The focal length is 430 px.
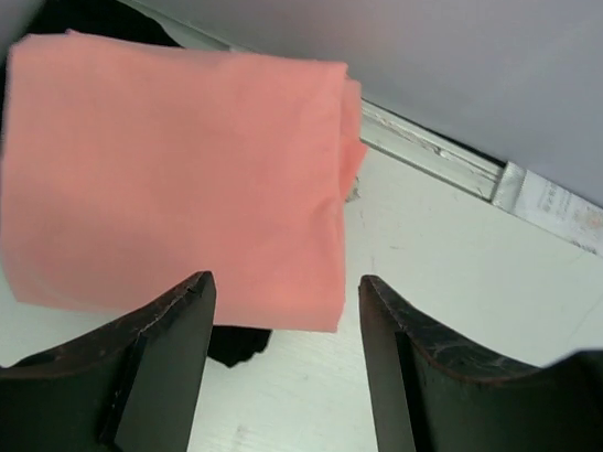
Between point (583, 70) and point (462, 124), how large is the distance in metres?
0.123

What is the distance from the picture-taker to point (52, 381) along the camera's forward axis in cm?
5.6

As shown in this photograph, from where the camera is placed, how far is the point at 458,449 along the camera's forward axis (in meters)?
0.060

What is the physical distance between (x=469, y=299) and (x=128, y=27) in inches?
15.50

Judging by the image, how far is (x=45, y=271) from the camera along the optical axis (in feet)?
0.937

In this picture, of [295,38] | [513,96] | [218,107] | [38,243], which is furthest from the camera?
[295,38]

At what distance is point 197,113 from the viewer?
32.7 centimetres

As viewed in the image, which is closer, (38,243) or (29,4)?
(38,243)

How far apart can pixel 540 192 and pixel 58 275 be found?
44.8 centimetres

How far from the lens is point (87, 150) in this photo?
306 millimetres

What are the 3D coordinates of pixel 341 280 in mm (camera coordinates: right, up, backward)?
(29, -40, -319)

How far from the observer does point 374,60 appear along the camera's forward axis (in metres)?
0.377

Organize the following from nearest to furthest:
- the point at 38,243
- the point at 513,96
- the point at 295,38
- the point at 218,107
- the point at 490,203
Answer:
1. the point at 38,243
2. the point at 218,107
3. the point at 513,96
4. the point at 295,38
5. the point at 490,203

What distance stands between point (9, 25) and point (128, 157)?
0.159m

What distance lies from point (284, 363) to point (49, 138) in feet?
0.819

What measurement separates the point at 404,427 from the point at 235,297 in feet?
0.767

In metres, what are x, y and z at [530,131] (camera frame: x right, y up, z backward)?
(0.206, 0.084, -0.387)

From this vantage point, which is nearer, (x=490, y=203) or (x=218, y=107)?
(x=218, y=107)

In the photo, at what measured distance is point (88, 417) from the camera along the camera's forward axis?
6.5cm

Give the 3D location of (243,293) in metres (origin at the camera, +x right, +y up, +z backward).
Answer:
(-0.042, -0.048, -0.308)

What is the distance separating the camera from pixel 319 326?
0.315 m

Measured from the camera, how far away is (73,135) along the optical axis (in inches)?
11.94
